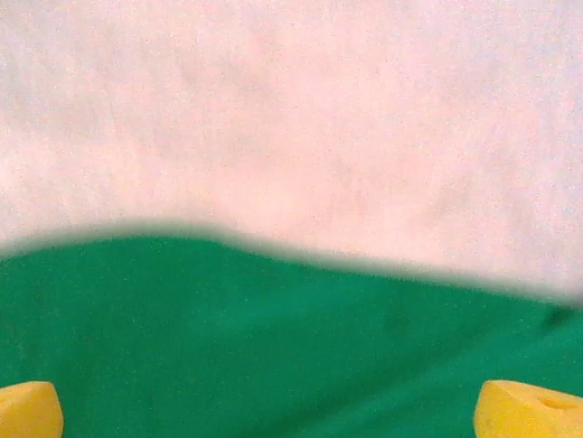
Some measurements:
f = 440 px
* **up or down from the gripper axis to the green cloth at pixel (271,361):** down
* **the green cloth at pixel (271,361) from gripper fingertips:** 0.10 m
